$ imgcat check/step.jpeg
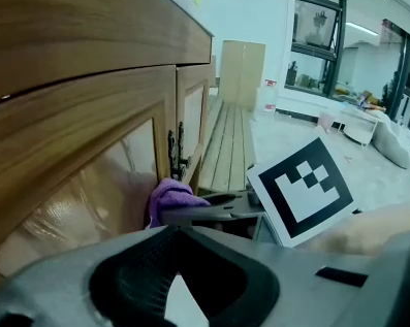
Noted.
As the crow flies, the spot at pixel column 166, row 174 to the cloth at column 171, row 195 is 1.9 inches.
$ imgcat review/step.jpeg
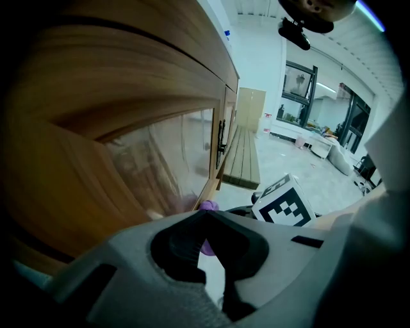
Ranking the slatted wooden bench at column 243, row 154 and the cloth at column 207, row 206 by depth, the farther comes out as the slatted wooden bench.
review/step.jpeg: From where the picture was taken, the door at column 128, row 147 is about 1.8 inches away.
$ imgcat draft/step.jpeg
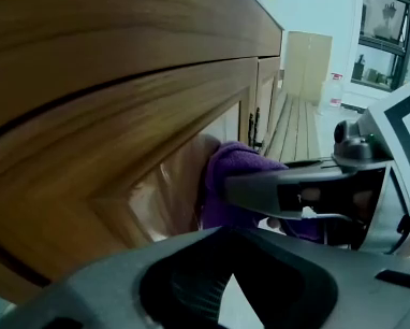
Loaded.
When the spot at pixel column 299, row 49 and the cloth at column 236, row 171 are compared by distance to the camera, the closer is the cloth at column 236, row 171.
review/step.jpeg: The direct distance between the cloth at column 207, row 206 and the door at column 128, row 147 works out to 7.7 inches.
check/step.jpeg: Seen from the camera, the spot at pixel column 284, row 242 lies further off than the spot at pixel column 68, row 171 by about 1.3 inches.
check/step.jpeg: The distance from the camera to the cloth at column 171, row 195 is 7.1 inches.
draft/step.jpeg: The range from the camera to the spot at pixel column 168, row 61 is 2.7 inches.
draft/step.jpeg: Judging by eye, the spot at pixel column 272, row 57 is 11.2 inches from the camera.
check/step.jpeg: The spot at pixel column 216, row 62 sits 80.0 inches from the camera.
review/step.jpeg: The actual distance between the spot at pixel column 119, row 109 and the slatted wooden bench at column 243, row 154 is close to 45.8 inches.
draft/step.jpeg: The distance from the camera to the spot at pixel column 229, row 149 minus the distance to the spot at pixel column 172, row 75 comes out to 2.8 inches.
